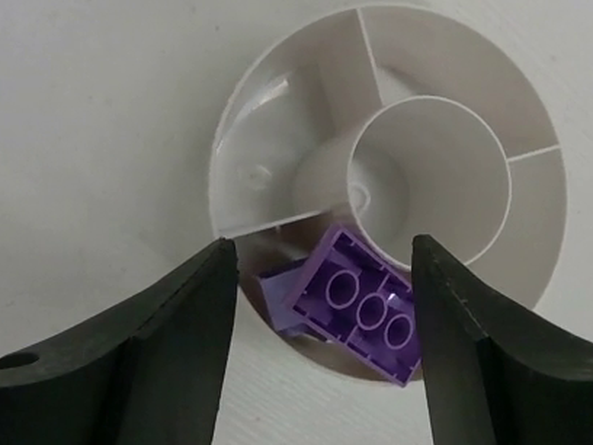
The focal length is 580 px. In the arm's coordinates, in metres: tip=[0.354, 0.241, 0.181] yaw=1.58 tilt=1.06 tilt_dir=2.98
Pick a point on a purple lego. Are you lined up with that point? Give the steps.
Purple lego: pixel (349, 295)
Spot straight below the gripper: (275, 257)
Offset right in the image ≈ 0.025 m
Offset up in the image ≈ -0.014 m
Image right, in the arm's axes = (cos(yaw), sin(yaw)) = (cos(1.58), sin(1.58)) = (-0.009, 1.000)
Image up, in the arm's axes = (-sin(yaw), cos(yaw)) = (-1.000, -0.009)
Move = offset right * image right + offset up * image up = 0.025 * (-0.009, 1.000) + (-0.014) * (-1.000, -0.009) = (0.014, 0.025) m
Goal = tip + move = (0.354, 0.241) + (0.014, 0.025) = (0.368, 0.266) m
Length of the move = sqrt(0.014^2 + 0.025^2) = 0.029 m
Lined up (within 0.02 m)? 0.029 >= 0.02, so no
